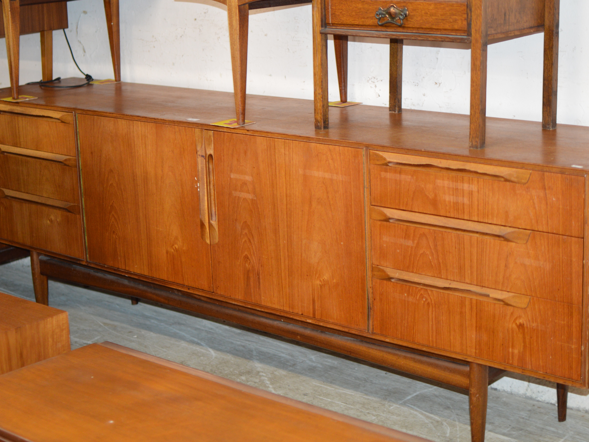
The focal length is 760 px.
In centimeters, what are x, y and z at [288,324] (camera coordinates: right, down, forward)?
(-2, 33, 244)

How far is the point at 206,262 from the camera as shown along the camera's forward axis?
2557 millimetres

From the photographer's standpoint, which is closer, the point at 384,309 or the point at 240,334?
the point at 384,309

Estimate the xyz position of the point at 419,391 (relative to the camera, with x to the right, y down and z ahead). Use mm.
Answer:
(413, 563, 2528)

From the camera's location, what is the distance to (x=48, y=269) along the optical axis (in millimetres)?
3103

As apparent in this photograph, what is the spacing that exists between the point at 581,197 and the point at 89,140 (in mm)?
1745

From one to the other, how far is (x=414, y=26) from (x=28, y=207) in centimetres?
176

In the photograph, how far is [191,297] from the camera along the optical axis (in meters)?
2.69

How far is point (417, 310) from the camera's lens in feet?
6.85

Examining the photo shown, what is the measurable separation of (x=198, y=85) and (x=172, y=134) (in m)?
0.77

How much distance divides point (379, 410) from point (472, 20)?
1.21 metres

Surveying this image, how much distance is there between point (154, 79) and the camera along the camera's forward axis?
3369mm

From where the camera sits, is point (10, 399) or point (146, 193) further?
point (146, 193)

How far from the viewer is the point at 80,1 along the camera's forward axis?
138 inches

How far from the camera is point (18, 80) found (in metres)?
3.42

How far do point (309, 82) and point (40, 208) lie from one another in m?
1.15

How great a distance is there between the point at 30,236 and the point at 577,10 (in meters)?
2.17

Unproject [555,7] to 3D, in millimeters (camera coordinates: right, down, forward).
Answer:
(725, -593, 2121)

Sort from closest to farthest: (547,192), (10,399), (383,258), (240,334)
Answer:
(10,399), (547,192), (383,258), (240,334)

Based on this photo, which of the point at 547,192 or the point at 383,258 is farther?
the point at 383,258

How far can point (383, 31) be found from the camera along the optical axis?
6.84 feet

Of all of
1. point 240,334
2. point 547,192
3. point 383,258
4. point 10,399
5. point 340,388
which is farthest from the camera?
point 240,334

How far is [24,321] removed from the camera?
1.53 m
